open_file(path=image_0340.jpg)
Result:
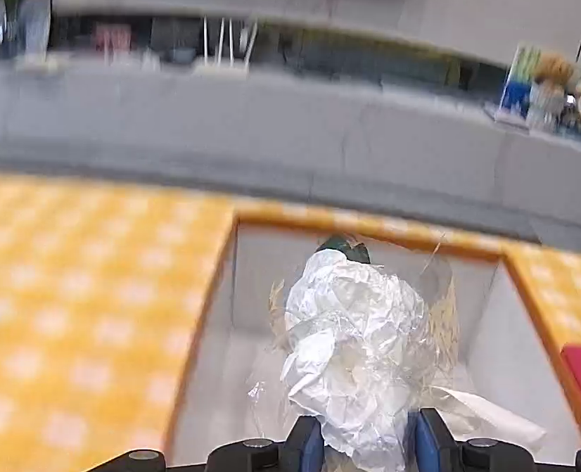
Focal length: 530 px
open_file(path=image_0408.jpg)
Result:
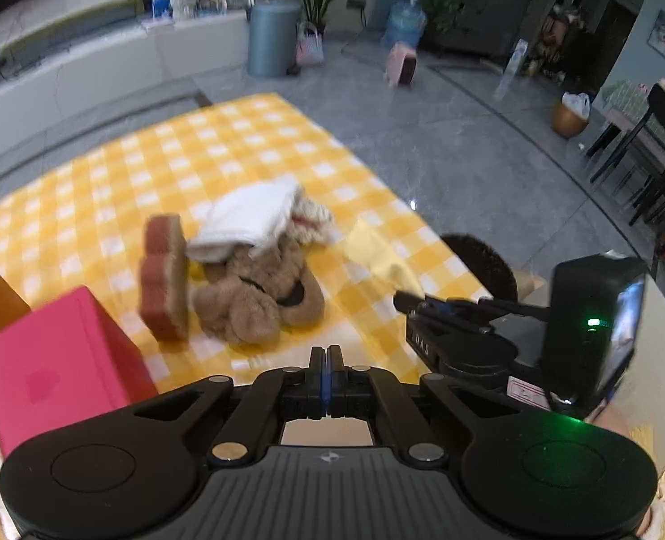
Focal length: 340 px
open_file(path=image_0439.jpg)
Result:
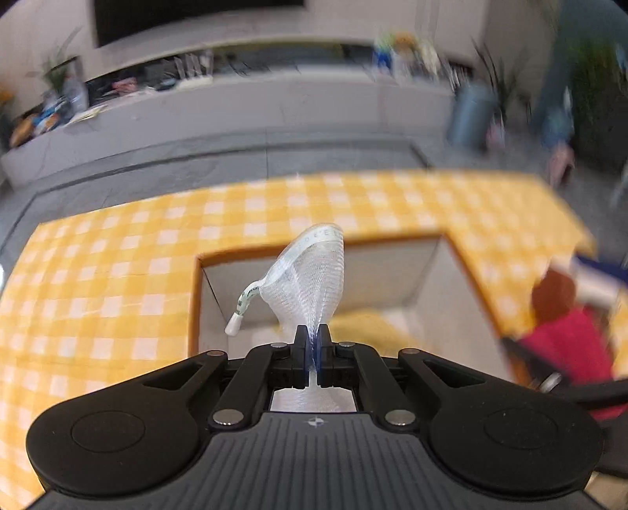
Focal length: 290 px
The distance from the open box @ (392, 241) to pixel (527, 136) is 8.4ft.
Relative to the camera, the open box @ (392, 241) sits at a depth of 0.8ft.
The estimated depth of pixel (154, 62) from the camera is 4.0ft.
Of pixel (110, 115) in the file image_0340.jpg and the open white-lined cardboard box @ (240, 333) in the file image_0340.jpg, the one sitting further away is pixel (110, 115) in the file image_0340.jpg.
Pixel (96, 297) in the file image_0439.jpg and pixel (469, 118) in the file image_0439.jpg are 5.8ft apart.
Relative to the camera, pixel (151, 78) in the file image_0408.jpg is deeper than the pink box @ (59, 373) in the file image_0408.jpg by 3.6ft.
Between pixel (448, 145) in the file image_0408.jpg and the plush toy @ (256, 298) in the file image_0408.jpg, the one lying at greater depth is pixel (448, 145) in the file image_0408.jpg.
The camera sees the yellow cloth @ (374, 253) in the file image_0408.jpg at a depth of 0.9ft.
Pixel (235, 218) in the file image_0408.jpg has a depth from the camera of 1.0ft.
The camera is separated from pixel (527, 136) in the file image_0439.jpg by 6.0ft.
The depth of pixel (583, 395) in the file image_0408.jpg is 0.3ft.
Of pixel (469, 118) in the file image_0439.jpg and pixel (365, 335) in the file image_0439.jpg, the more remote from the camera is pixel (469, 118) in the file image_0439.jpg.
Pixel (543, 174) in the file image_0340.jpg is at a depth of 5.6ft.
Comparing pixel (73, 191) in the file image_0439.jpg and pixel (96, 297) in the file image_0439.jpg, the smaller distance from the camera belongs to pixel (96, 297) in the file image_0439.jpg.
